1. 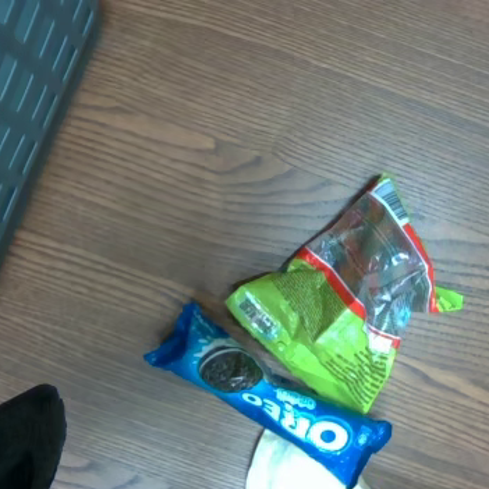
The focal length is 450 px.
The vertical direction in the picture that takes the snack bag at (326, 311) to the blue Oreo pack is down.
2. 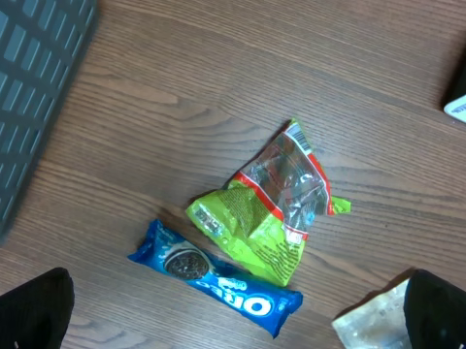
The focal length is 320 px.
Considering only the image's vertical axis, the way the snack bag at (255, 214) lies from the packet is up.
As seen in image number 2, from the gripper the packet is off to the right.
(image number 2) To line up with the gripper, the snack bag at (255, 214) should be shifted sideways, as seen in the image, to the left.
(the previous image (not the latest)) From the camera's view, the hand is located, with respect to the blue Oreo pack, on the left.
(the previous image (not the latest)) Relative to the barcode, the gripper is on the left.
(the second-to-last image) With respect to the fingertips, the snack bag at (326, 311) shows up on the right side of the frame.
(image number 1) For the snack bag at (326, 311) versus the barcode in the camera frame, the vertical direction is down.
